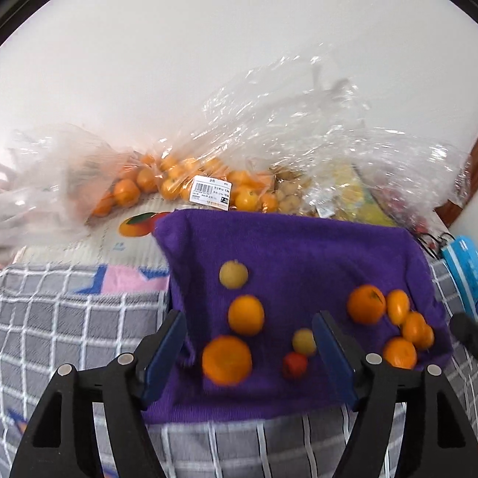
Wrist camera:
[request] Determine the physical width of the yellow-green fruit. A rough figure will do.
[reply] 3 centimetres
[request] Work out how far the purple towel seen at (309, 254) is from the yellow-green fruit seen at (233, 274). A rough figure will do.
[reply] 11 centimetres
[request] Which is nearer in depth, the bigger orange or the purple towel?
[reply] The bigger orange
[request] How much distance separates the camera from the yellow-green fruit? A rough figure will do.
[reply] 22 centimetres
